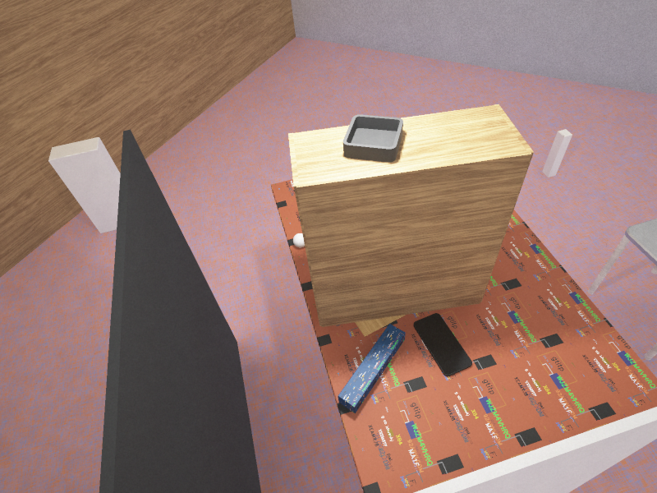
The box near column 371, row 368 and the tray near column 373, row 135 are 0.51 meters apart.
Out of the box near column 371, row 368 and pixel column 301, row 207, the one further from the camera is the box near column 371, row 368.
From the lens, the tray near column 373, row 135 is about 0.81 meters away.
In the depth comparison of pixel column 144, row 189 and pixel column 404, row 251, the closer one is pixel column 404, row 251.
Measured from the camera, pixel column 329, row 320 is 1.07 meters away.
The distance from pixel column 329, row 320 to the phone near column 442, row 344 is 0.28 meters.
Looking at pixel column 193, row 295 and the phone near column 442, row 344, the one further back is pixel column 193, row 295.
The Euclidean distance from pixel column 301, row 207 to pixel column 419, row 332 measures 0.48 meters.
